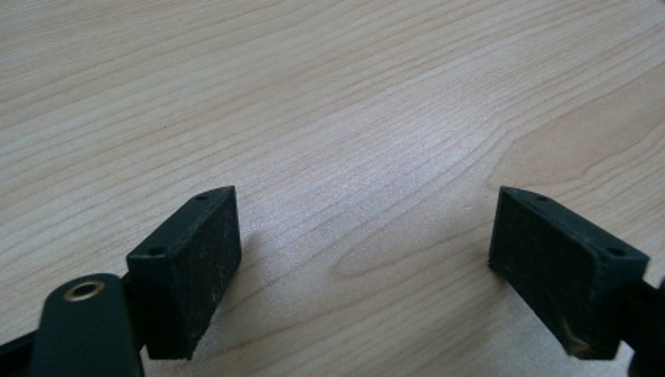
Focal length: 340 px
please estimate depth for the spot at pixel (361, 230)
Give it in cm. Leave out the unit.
10.8

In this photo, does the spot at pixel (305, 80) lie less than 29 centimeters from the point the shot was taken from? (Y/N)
Y

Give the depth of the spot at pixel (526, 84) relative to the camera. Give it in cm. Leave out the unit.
13.8

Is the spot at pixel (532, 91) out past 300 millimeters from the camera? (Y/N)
N

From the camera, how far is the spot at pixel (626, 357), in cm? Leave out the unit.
8.1

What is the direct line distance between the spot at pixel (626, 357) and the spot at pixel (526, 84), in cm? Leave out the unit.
10.1

